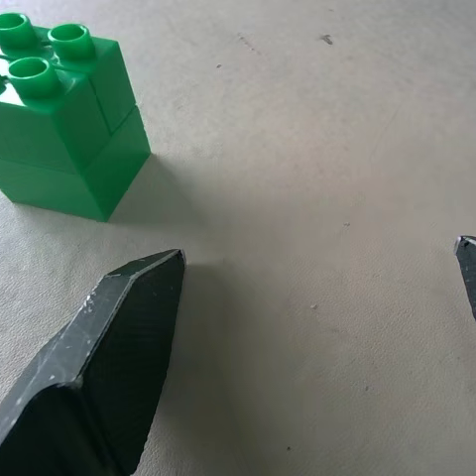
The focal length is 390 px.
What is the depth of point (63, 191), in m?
0.104
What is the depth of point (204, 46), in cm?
17.0
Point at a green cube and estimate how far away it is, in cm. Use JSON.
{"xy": [50, 113], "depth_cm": 8.5}
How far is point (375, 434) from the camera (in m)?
0.085
